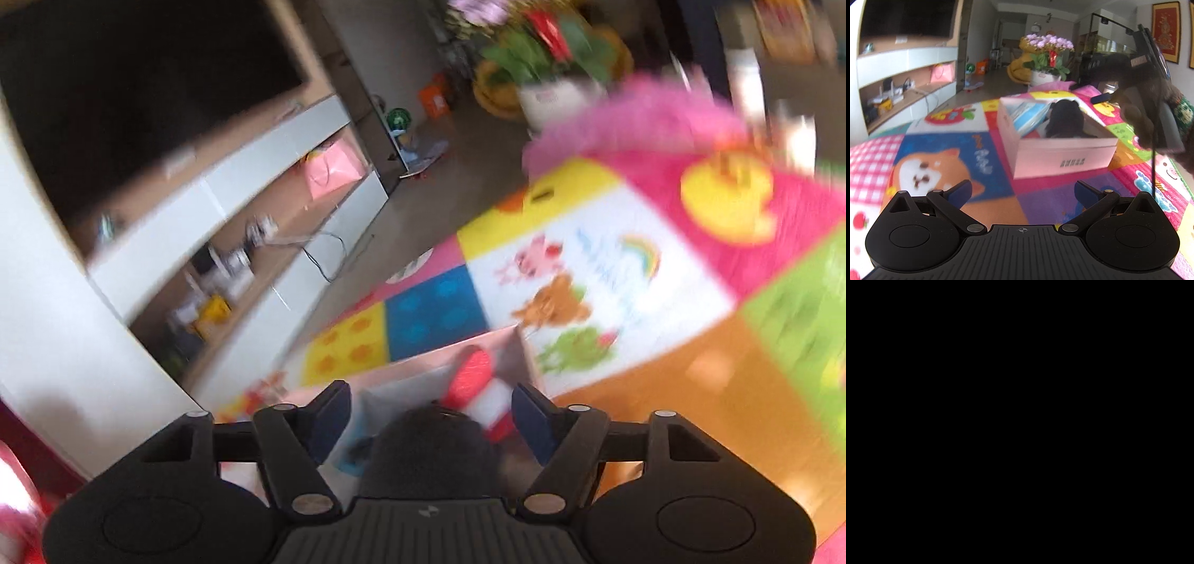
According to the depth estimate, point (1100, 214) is 2.7 inches from the camera.
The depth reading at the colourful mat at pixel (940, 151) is 10.6 inches.
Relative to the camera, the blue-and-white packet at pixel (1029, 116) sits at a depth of 11.5 inches.
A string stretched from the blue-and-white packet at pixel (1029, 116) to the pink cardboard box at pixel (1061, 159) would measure 3.9 inches.
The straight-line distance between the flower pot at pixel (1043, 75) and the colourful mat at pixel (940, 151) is 42.5 inches.
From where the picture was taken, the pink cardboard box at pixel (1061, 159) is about 9.6 inches away.
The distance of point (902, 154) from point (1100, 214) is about 12.3 inches.
